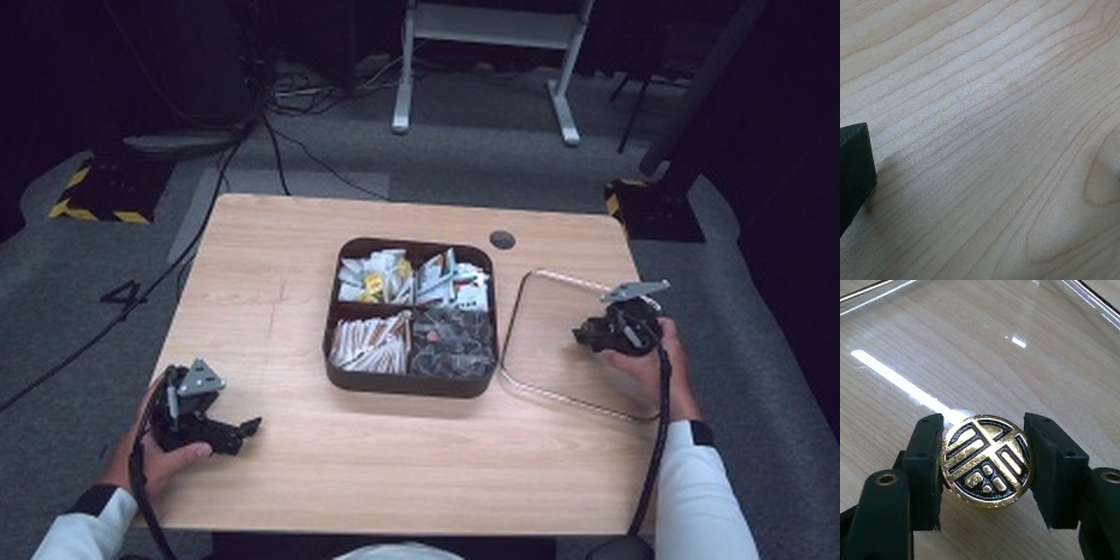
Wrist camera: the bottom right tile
In reality, the round gold-and-black knob seen at (986, 461) is 2.7 cm wide.
Measured from the camera, the round gold-and-black knob seen at (986, 461) is 7.7 cm away.
